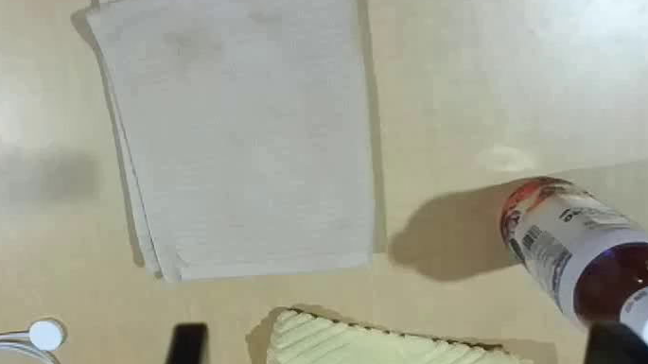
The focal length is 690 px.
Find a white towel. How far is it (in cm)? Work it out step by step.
Location: (226, 35)
Edge pixels: (117, 132), (367, 104)
Span in pixels = √((367 − 117)² + (132 − 104)²) = 252 px
Actual span ≈ 18.5 cm
Distance from the camera = focal length × actual span / span in pixels = 690 × 18.5 / 252 = 50.7 cm
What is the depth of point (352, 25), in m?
0.483
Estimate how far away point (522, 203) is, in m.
0.498
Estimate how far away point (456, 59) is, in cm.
49.0
